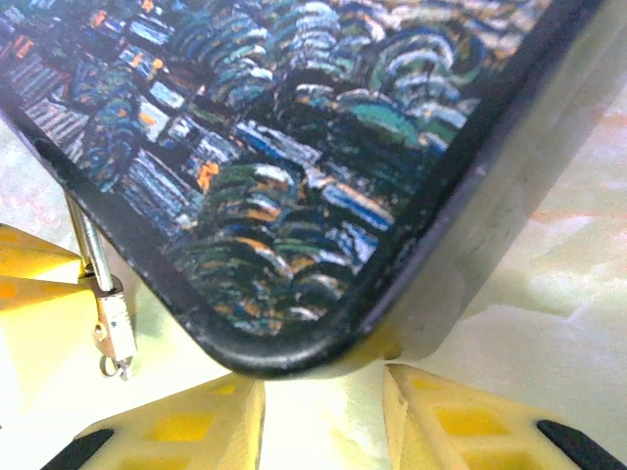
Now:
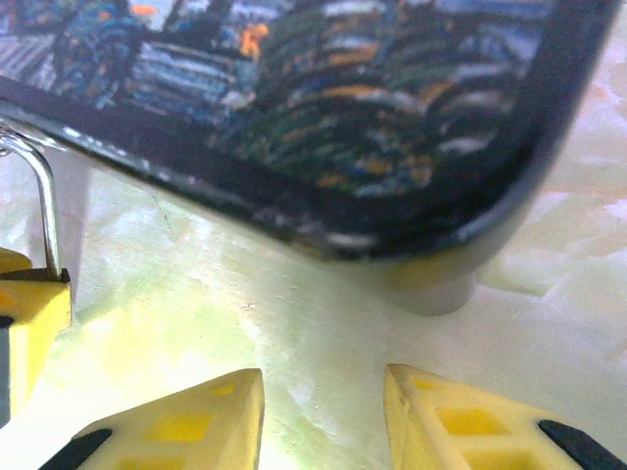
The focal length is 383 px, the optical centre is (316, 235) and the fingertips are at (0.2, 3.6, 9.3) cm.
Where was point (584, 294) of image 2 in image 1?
[609, 315]
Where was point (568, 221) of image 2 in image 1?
[593, 244]
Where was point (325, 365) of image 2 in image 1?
[358, 379]
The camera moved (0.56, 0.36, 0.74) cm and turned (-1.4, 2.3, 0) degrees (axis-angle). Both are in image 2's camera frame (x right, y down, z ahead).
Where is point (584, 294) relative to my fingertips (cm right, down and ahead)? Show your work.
In image 1: (609, 315)
Lens distortion: small
With the camera's turn undone = (609, 315) rotated by (1.4, -2.3, 0) degrees = (584, 303)
Shift in y = 303 - 294 = 9 px, too small to triangulate
Depth by eye: about 9.3 cm
Right of the camera = (x - centre x) * depth / focal length = (584 - 316) * 9.3 / 383 = 6.5 cm
Down from the camera = (y - centre y) * depth / focal length = (294 - 235) * 9.3 / 383 = 1.4 cm
From the fingertips = (right, down, depth) - fingertips = (6.5, 1.4, 9.3) - (0.2, 3.6, 9.3) = (6.3, -2.2, 0.0) cm
If I closed now, would that point be between the fingertips? no
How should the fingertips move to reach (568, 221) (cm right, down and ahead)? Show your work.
In image 1: (593, 244)
Lens distortion: small
With the camera's turn undone = (593, 244) rotated by (1.4, -2.3, 0) degrees = (570, 235)
Shift in y = 235 - 221 = 14 px
Pixels from centre = 235 - 235 = 0 px
Depth = (focal length * move down - pixels from centre * move ahead) / shift = (383 * 0.36 - 0 * 0.74) / 14 = (137.88 - 0) / 14 = 137.88 / 14 = 9.8 cm
Right of the camera = (x - centre x) * depth / focal length = (568 - 316) * 9.8 / 383 = 6.4 cm
Down from the camera = (y - centre y) * depth / focal length = (221 - 235) * 9.8 / 383 = -0.4 cm
From the fingertips = (right, down, depth) - fingertips = (6.4, -0.4, 9.8) - (0.2, 3.6, 9.3) = (6.2, -4.0, 0.5) cm
If I closed now, would that point be between the fingertips? no
